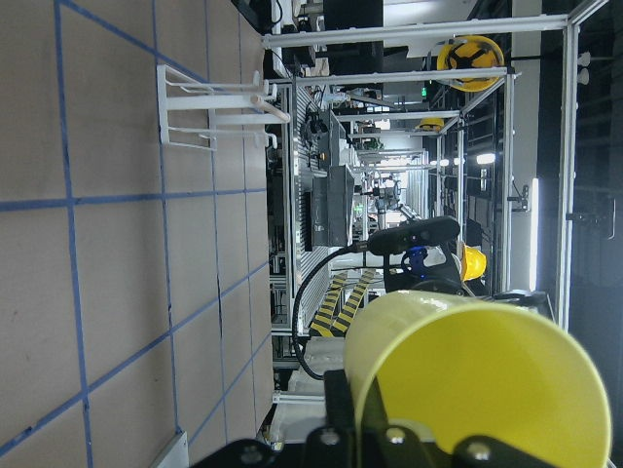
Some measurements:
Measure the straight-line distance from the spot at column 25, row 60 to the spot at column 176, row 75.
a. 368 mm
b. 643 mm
a. 368 mm

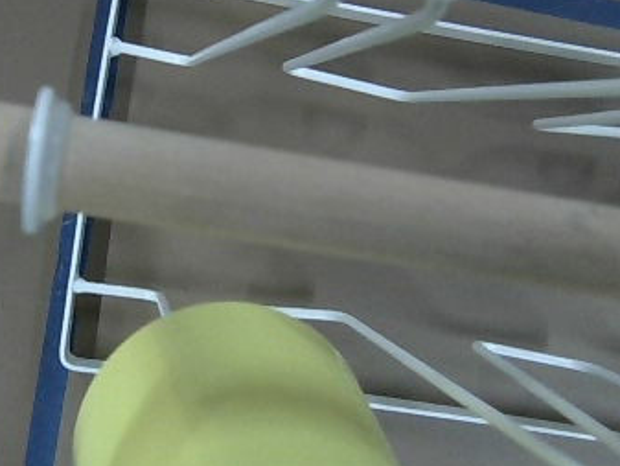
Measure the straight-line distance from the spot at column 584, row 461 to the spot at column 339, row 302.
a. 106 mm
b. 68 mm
a. 106 mm

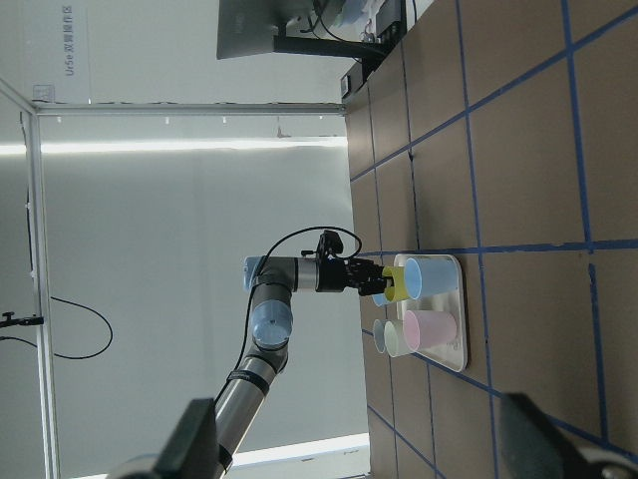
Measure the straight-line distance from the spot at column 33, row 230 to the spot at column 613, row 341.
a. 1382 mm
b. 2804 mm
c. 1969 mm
a. 1382 mm

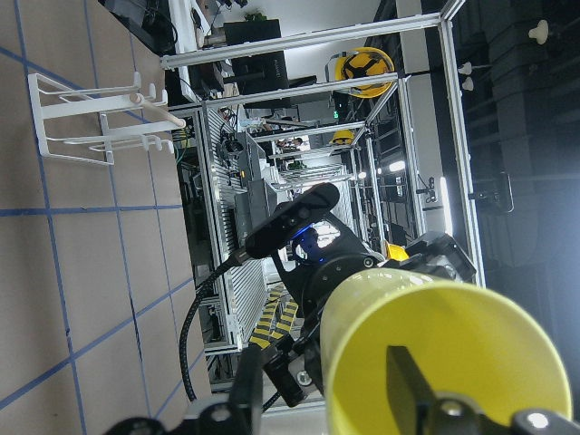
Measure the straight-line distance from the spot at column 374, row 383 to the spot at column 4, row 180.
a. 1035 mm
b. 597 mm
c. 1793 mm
b. 597 mm

